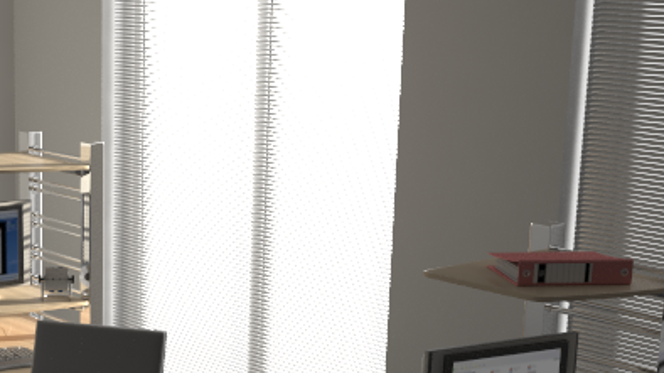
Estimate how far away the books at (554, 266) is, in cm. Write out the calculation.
Edge pixels: (492, 266), (633, 264)
True size ≈ 39.7 cm
Size in pixels = sqrt((633 - 492)^2 + (266 - 264)^2) = 141 px
Focal length ≈ 1490 px
Distance = focal length * true size / size in pixels = 1490 * 39.7 / 141 = 419.5 cm
